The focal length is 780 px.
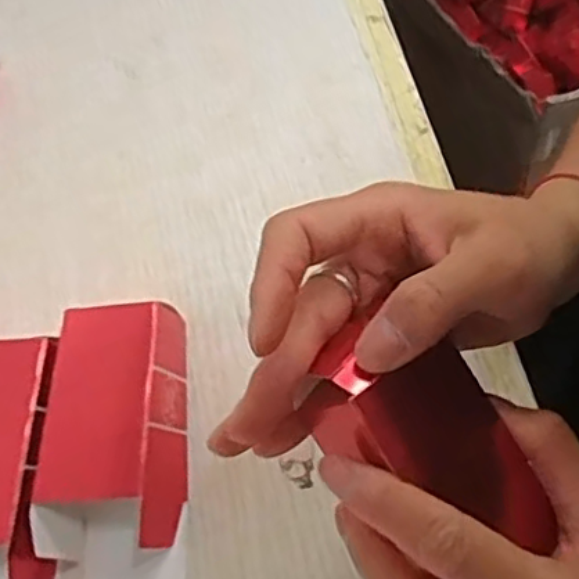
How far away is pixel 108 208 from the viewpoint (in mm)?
455

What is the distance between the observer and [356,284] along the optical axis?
0.884 ft

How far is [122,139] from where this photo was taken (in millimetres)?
476

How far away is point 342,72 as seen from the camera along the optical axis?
48.3 cm

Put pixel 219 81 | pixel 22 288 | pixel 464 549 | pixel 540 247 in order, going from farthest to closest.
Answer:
pixel 219 81
pixel 22 288
pixel 540 247
pixel 464 549

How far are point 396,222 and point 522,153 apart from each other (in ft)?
2.147

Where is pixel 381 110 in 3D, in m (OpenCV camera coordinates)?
(0.057, -0.110, 0.468)

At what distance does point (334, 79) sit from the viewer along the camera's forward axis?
48.1 centimetres

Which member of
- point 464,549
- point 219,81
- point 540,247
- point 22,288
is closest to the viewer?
point 464,549

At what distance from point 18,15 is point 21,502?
317mm

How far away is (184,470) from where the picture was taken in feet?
1.280

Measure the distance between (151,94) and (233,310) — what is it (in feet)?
0.511

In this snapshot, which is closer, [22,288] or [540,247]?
[540,247]

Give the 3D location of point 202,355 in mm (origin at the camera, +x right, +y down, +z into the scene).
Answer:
(-41, 32, 415)

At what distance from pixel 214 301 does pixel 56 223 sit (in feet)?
0.329

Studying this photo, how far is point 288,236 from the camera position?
243mm

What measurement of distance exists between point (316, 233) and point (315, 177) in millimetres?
207

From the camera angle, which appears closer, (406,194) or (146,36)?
(406,194)

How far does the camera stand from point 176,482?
387 millimetres

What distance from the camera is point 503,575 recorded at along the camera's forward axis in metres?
0.223

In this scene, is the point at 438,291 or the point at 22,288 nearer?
the point at 438,291

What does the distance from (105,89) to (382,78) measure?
0.168 metres

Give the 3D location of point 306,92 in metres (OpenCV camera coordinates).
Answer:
(0.012, -0.122, 0.480)
